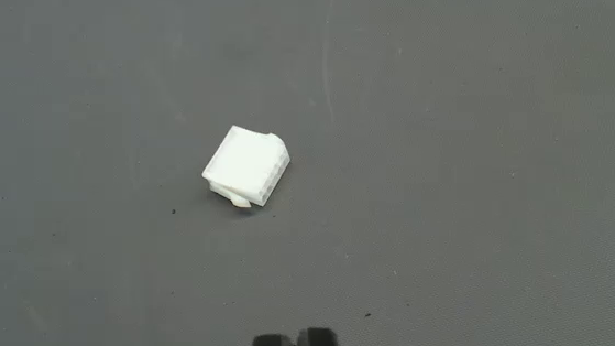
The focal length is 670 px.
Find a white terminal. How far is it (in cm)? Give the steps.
Pixel: (244, 170)
Edge pixels: (228, 197), (266, 134)
Span in pixels = sqrt((266 - 228)**2 + (197 - 134)**2) = 74 px
True span ~ 2.9 cm
Distance from the camera = focal length * true span / span in pixels = 670 * 2.9 / 74 = 26.3 cm
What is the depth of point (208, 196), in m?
0.26
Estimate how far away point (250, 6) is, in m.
0.31
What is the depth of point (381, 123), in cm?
26.0
